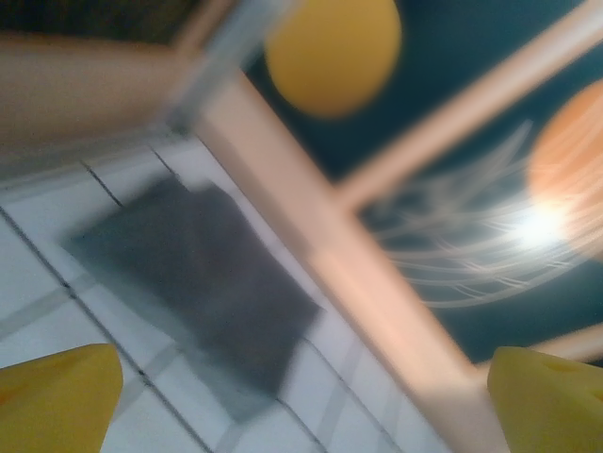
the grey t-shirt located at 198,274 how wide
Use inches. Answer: 9.7 inches.
